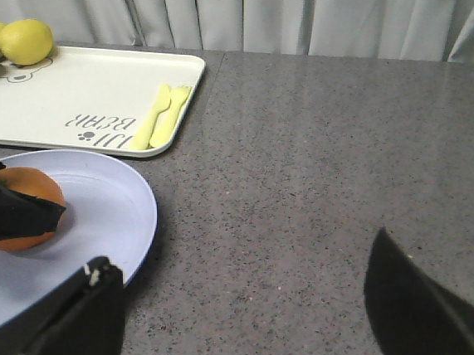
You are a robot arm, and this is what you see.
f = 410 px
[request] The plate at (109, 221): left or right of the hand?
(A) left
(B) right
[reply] A
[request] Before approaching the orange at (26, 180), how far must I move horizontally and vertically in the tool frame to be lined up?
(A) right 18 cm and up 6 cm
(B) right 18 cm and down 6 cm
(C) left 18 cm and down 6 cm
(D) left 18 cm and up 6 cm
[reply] C
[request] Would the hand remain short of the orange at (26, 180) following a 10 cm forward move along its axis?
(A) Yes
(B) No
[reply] A
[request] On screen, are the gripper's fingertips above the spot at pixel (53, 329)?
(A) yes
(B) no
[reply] A
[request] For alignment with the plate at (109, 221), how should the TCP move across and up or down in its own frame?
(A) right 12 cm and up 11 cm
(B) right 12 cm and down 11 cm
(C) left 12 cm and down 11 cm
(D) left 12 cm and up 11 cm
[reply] C
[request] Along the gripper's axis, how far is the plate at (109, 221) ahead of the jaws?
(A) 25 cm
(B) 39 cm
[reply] A
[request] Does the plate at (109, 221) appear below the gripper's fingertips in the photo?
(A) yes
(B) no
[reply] B
